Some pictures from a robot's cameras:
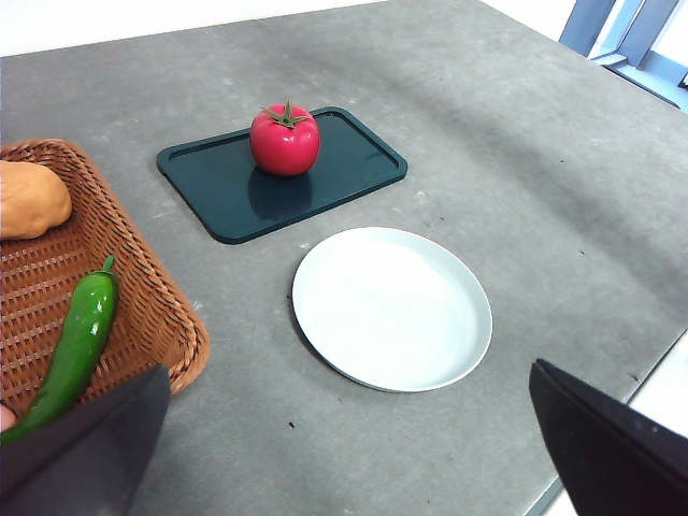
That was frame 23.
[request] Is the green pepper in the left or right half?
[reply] left
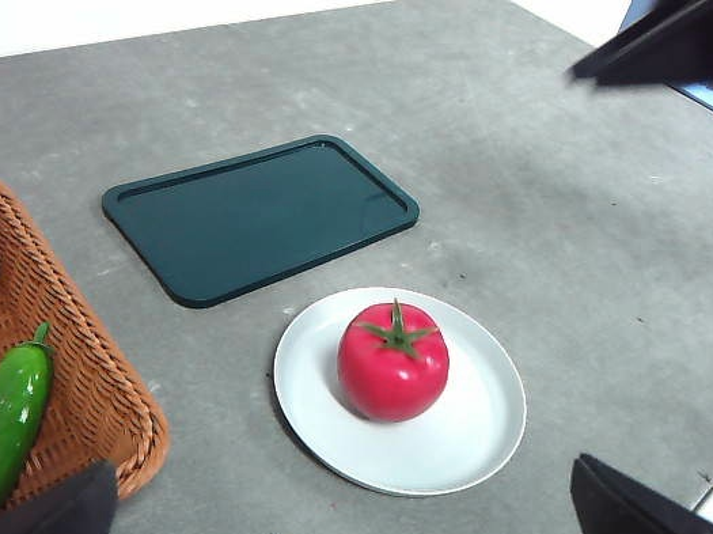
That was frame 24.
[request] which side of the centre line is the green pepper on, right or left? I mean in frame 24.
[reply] left
